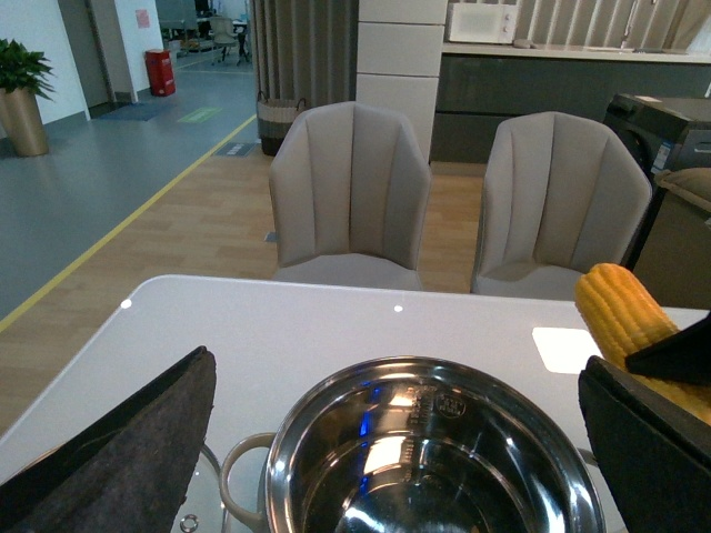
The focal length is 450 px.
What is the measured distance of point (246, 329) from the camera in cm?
69.2

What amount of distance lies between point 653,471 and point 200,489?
1.553ft

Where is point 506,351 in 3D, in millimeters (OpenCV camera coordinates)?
(229, 120, 667)

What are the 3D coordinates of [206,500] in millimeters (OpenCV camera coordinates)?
(-150, 231, 445)

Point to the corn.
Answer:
(624, 311)

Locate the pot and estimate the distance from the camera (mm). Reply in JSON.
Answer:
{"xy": [444, 365], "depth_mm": 418}

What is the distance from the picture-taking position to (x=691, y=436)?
2.86 inches

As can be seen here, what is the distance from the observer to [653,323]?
10.12 inches

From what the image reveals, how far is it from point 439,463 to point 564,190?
42.32 inches

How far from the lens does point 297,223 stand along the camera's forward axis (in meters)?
1.38

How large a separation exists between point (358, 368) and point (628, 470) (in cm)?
33.3

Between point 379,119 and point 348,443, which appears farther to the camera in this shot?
point 379,119

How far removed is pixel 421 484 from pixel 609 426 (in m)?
0.38

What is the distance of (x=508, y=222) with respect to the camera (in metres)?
1.30

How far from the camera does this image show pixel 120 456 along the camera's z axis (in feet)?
0.22

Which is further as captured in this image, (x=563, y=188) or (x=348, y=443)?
(x=563, y=188)

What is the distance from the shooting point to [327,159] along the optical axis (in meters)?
1.34

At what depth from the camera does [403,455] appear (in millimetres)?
431

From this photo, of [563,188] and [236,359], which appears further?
[563,188]
